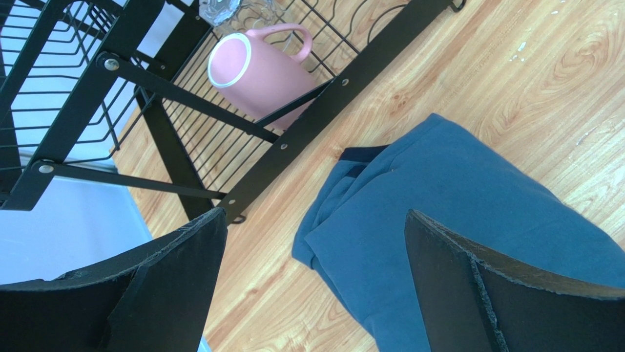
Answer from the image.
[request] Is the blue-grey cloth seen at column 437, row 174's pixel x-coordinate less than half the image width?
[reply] no
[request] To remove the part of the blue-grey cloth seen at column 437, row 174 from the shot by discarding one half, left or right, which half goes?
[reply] right
